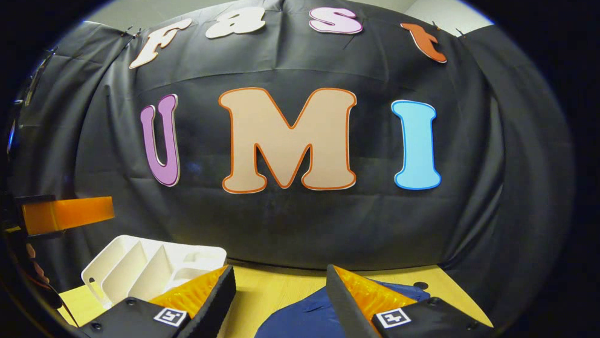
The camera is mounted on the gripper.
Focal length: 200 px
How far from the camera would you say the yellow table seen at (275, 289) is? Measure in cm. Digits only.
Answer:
46.0
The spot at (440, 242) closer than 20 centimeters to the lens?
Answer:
No.
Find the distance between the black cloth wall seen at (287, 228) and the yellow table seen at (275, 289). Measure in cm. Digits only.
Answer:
22.0
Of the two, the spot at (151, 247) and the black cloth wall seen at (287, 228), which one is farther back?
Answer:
black cloth wall seen at (287, 228)
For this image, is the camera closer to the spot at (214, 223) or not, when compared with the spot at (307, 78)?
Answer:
No.
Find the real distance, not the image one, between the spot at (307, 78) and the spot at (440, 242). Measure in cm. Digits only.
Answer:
77.0
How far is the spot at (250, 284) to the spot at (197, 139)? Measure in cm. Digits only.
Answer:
52.4
